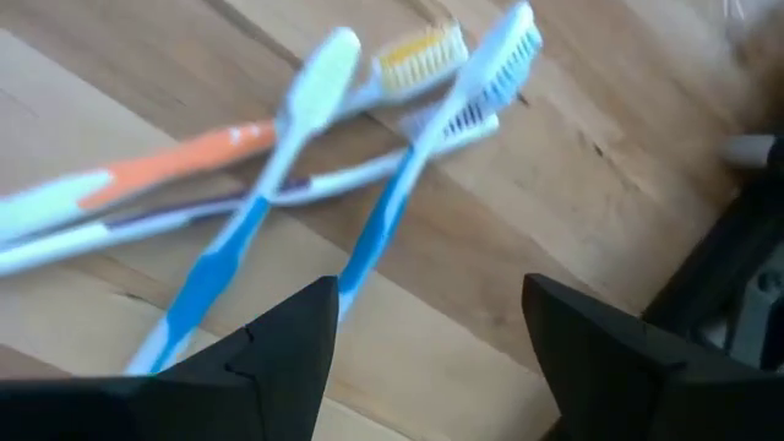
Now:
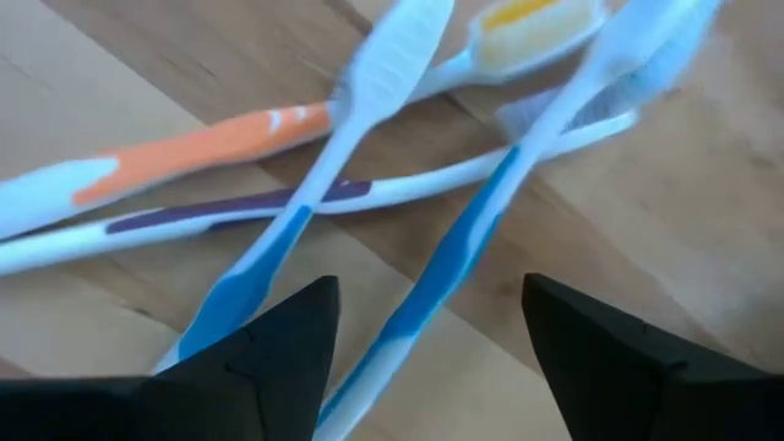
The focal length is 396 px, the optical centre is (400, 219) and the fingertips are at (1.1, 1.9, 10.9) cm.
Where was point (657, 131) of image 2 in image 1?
[519, 130]
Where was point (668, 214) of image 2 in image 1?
[535, 191]
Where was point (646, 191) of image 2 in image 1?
[518, 175]
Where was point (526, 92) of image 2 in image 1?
[418, 107]
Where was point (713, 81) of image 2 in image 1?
[552, 91]
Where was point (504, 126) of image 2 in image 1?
[405, 132]
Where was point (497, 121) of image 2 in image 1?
[401, 129]
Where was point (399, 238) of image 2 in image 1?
[336, 221]
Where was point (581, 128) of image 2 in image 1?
[457, 131]
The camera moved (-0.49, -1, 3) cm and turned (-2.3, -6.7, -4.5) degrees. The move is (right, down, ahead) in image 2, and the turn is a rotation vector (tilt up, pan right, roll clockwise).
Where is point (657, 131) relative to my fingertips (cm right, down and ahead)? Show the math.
Match in image 1: (519, 130)
Lens distortion: small
Corrected for the turn = (519, 130) rotated by (2.3, 6.7, 4.5) degrees = (581, 121)
Shift in x = 581 - 657 = -76 px
Pixels from centre = 581 - 400 = 181 px
Depth = (focal length · move right - pixels from centre · move ahead) / shift = (396 · (-0.49) - 181 · 3) / (-76) = (-194.04 - 543) / (-76) = -737.04 / (-76) = 9.7 cm
Right of the camera = (x - centre x) · depth / focal length = (657 - 400) · 9.7 / 396 = 6.3 cm
Down from the camera = (y - centre y) · depth / focal length = (131 - 219) · 9.7 / 396 = -2.2 cm
Offset = (right, down, depth) - fingertips = (6.3, -2.2, 9.7) - (1.1, 1.9, 10.9) = (5.2, -4.1, -1.2) cm
Would the fingertips close on that exact spot? no
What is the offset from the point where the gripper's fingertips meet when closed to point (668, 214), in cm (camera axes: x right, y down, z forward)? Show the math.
Match in image 1: (535, 191)
Lens distortion: small
Corrected for the turn = (535, 191) rotated by (2.3, 6.7, 4.5) degrees = (592, 186)
Shift in x = 592 - 668 = -76 px
Pixels from centre = 592 - 400 = 192 px
Depth = (focal length · move right - pixels from centre · move ahead) / shift = (396 · (-0.49) - 192 · 3) / (-76) = (-194.04 - 576) / (-76) = -770.04 / (-76) = 10.1 cm
Right of the camera = (x - centre x) · depth / focal length = (668 - 400) · 10.1 / 396 = 6.8 cm
Down from the camera = (y - centre y) · depth / focal length = (214 - 219) · 10.1 / 396 = -0.1 cm
Offset = (right, down, depth) - fingertips = (6.8, -0.1, 10.1) - (1.1, 1.9, 10.9) = (5.7, -2.0, -0.8) cm
Would the fingertips close on that exact spot? no
